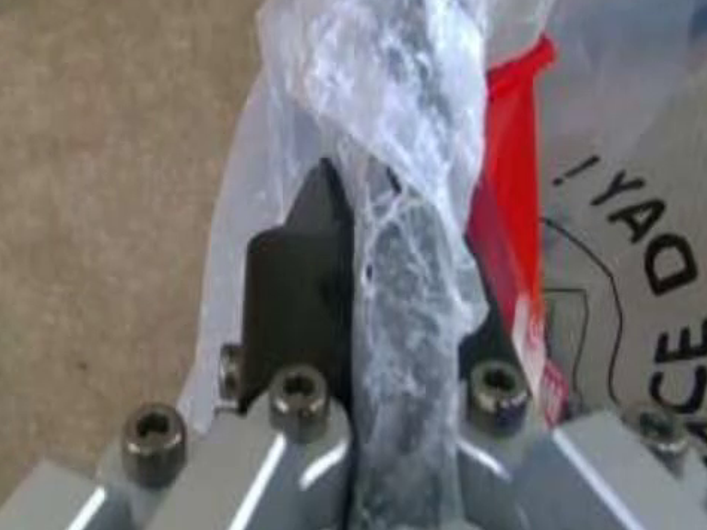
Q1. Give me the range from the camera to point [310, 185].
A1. around 0.137 meters

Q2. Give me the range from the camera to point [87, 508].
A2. around 0.085 meters

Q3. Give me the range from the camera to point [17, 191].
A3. around 0.487 meters

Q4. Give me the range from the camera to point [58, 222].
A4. around 0.490 meters

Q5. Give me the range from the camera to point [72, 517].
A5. around 0.083 meters

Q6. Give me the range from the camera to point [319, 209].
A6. around 0.131 meters

